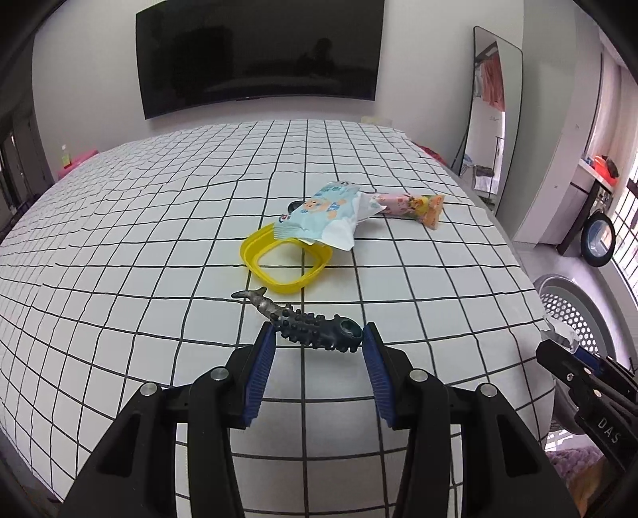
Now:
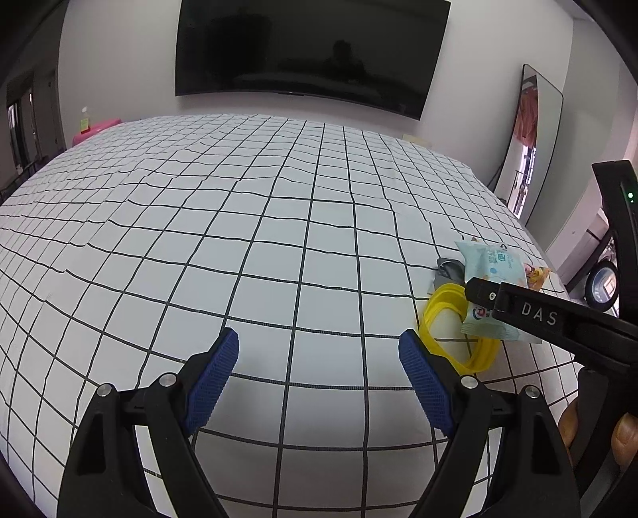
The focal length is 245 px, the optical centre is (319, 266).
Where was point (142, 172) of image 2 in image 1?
[106, 191]
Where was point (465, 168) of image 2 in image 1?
[394, 132]
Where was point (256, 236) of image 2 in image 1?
[163, 216]
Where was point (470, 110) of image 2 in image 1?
[425, 82]
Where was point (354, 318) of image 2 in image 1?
[202, 255]
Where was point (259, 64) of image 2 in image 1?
[215, 77]
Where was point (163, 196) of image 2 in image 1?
[117, 204]
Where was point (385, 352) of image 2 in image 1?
[216, 274]
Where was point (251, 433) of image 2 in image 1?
[126, 324]
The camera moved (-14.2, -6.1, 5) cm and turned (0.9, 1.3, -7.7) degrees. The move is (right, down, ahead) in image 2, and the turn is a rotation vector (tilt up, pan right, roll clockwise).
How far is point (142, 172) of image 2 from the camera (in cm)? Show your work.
Same point in image 1: (106, 191)
Lens distortion: too large to triangulate
Depth by eye ≈ 27.0 cm
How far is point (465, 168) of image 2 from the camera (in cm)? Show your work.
Same point in image 1: (394, 132)
Lens distortion: too large to triangulate
Depth by eye ≈ 50.5 cm
